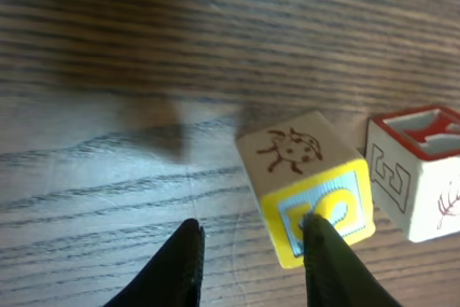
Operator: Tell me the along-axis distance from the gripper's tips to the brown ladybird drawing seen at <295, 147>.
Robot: 1.6 centimetres
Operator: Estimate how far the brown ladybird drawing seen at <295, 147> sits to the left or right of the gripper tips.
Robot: 1.4 centimetres to the right
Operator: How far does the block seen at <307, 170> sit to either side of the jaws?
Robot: 1.6 centimetres to the right
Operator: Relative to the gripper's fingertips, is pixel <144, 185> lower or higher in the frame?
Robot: higher
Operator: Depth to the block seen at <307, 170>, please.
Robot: 9.1 centimetres
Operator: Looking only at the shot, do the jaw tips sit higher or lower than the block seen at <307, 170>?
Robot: lower
